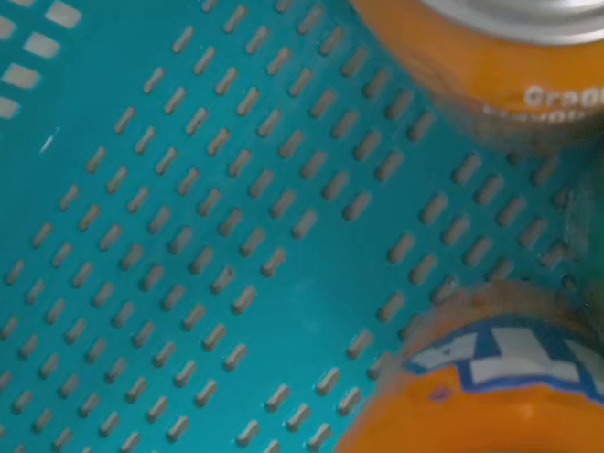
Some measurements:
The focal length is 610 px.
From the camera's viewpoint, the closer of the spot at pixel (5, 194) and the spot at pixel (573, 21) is the spot at pixel (573, 21).
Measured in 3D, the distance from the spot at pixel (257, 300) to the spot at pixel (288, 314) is 11 millimetres.
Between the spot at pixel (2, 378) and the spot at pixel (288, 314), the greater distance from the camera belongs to the spot at pixel (2, 378).
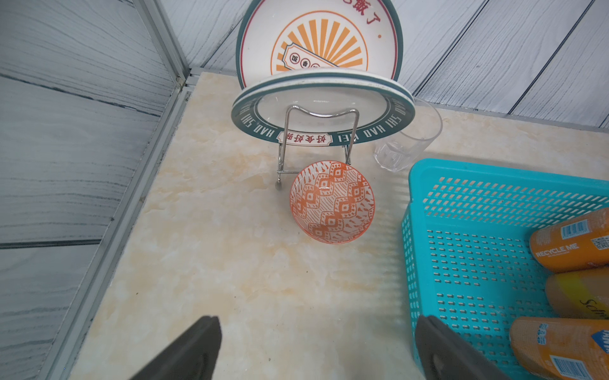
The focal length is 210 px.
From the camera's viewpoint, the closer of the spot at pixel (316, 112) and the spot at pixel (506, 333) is the spot at pixel (316, 112).
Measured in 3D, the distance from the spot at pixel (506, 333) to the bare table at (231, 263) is 386 millimetres.
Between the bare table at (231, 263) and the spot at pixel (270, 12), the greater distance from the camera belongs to the bare table at (231, 263).
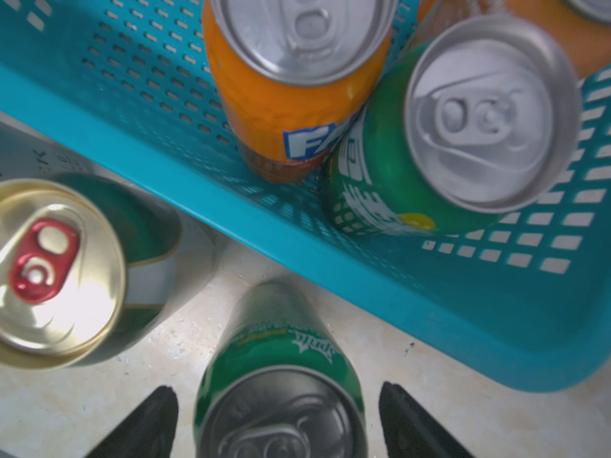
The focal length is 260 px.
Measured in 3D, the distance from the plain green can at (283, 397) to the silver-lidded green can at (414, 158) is 80 millimetres.
